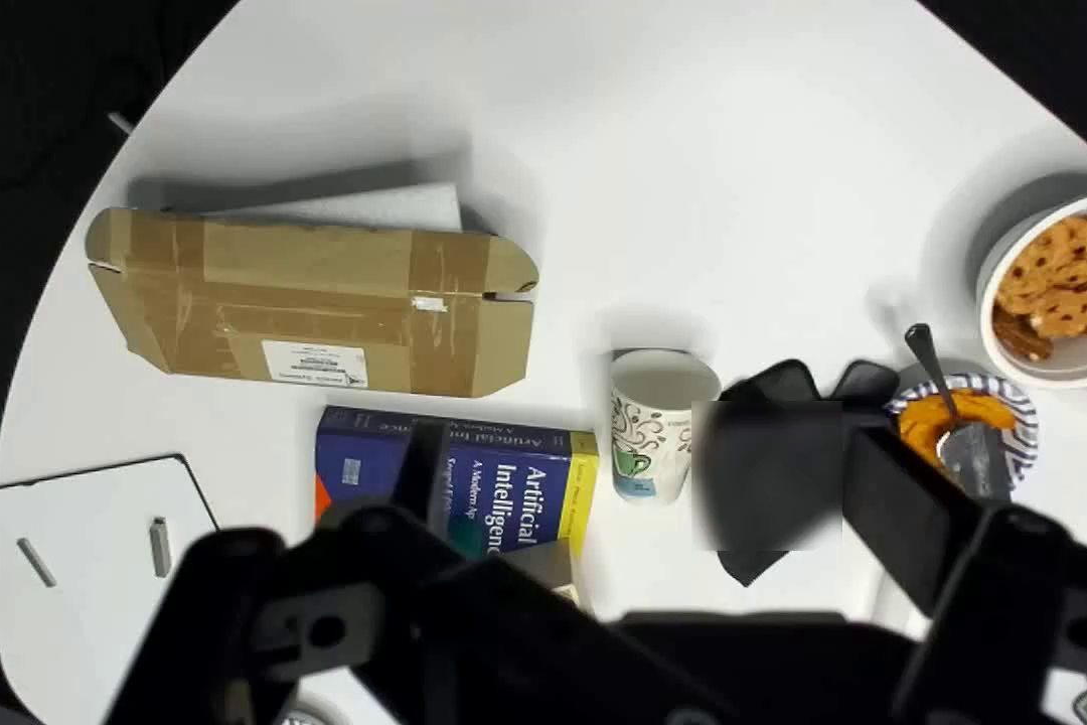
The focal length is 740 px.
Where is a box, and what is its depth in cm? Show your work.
Pixel: (254, 300)
Edge pixels: (100, 289), (530, 319)
Span in pixels = √((530 - 100)² + (319 - 289)²) = 431 px
Actual span ≈ 31.1 cm
Distance = focal length × actual span / span in pixels = 740 × 31.1 / 431 = 53.4 cm
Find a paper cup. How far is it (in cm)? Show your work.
Pixel: (661, 379)
Edge pixels: (665, 350), (665, 502)
Span in pixels = 502 - 350 = 152 px
Actual span ≈ 12.9 cm
Distance = focal length × actual span / span in pixels = 740 × 12.9 / 152 = 62.8 cm
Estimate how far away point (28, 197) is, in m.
1.42
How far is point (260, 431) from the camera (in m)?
0.68
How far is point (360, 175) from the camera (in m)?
0.57
